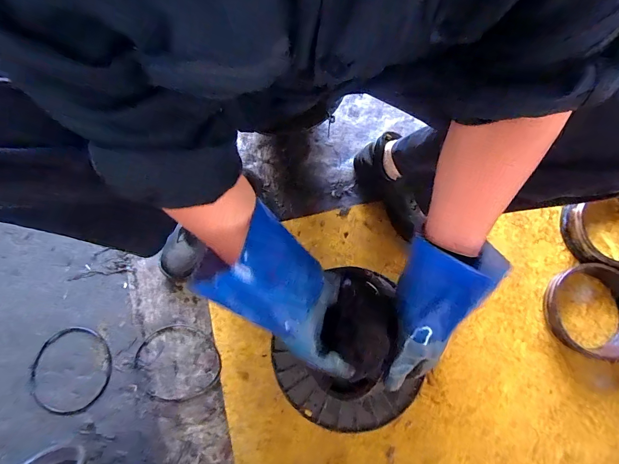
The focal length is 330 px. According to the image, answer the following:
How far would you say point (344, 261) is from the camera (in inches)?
25.75

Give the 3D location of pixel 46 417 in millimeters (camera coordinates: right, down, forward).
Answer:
(-485, 342, 601)

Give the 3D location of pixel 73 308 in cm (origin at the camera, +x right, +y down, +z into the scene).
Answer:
(-46.6, 15.1, 64.2)

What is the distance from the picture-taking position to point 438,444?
57.5 centimetres

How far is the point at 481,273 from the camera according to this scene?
0.31 metres

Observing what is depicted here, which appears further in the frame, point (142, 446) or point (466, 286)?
point (142, 446)

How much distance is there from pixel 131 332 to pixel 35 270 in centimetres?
23.3

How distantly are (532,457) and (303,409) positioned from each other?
41.5 centimetres

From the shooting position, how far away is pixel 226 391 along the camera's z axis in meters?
0.61

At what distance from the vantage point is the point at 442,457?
57.1 cm

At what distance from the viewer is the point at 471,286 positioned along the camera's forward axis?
0.31 m

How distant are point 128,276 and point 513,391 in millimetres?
763

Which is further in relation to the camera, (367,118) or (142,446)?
(367,118)

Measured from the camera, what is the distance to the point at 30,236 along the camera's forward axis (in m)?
0.66

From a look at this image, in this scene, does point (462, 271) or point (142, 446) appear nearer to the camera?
point (462, 271)

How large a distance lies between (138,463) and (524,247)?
83.6cm

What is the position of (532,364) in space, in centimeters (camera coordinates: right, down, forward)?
(40.4, 24.1, 59.0)

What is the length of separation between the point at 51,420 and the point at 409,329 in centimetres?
67.5

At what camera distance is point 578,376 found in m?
0.58

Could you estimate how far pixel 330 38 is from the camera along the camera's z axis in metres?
0.23

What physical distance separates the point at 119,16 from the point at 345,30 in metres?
0.14
